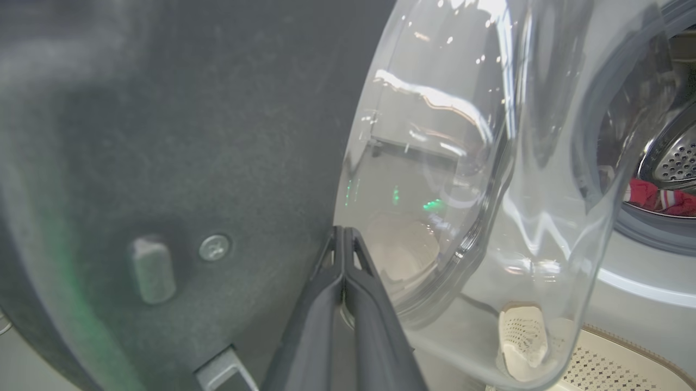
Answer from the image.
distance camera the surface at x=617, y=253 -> 36.4 cm
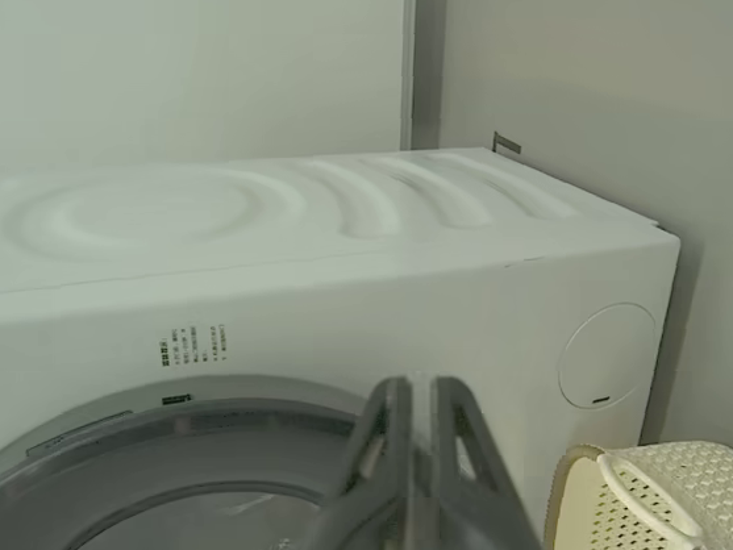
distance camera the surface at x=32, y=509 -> 40.4 cm
